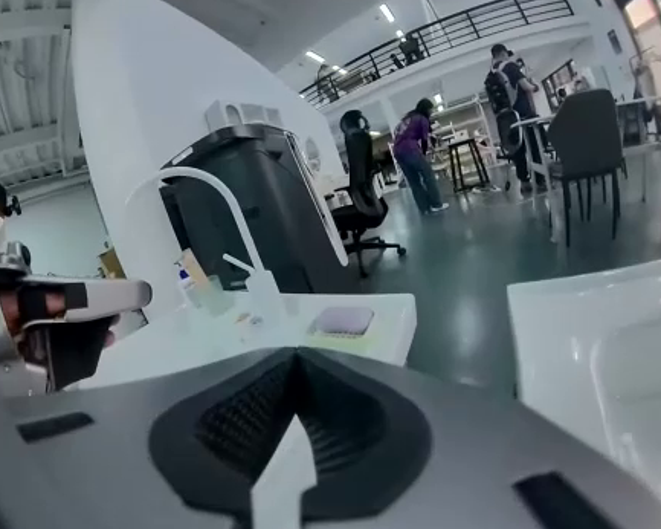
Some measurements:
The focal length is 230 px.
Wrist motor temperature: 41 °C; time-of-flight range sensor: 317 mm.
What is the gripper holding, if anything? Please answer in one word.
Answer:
Nothing.
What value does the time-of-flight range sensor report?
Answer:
It reports 317 mm.
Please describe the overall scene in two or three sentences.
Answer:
The photo shows a large indoor workspace with a smooth grey-green floor, a white wall and a railed upper level. In the foreground, a white counter with a curved white faucet stands in front of a large dark bin. Farther back, there are chairs, tables and people standing.
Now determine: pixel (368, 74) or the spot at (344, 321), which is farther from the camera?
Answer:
Pixel (368, 74) sits farther back.
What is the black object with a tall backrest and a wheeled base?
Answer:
It is an office chair.
